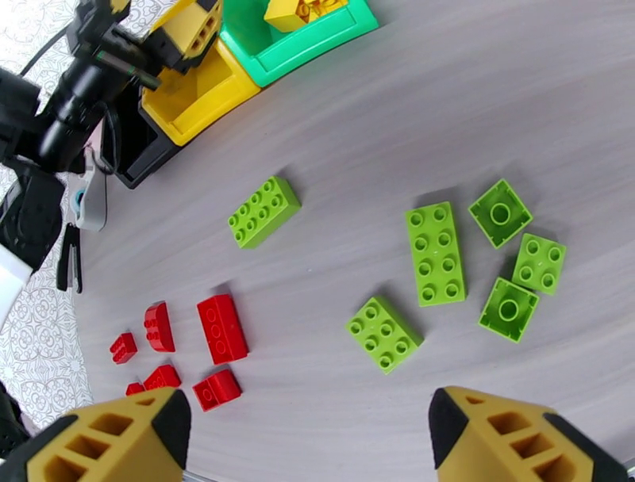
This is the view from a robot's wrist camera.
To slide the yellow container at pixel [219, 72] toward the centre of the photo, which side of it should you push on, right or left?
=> left
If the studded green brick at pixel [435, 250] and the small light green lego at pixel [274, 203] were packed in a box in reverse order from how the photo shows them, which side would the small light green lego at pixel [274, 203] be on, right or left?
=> right
